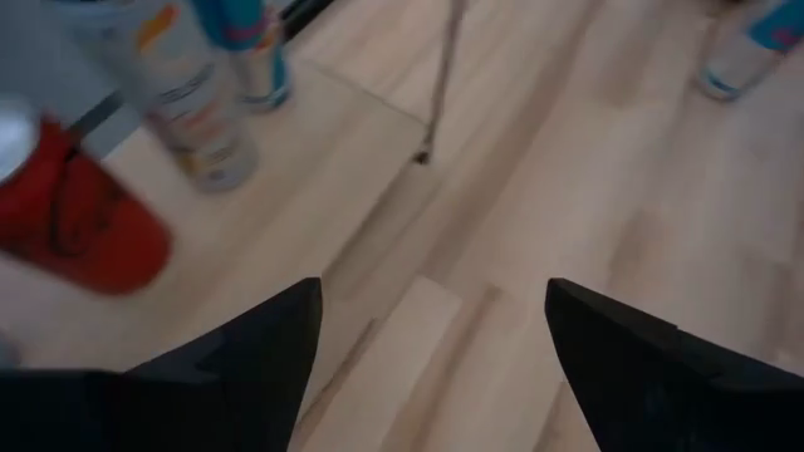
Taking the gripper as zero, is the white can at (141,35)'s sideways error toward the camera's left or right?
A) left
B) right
A)
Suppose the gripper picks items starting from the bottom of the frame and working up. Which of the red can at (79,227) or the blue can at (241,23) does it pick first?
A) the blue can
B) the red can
B)
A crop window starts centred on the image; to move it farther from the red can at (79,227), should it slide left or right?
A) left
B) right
B)
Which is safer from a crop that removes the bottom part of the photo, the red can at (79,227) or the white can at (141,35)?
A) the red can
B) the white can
B)
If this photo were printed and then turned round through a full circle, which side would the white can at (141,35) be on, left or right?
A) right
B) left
B)
